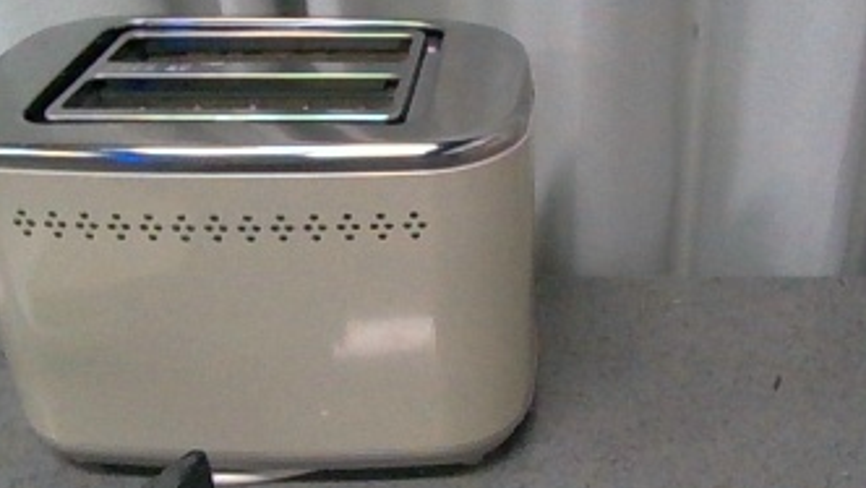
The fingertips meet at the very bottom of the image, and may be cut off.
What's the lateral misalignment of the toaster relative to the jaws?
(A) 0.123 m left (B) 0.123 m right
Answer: A
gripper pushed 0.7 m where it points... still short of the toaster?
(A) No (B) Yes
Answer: A
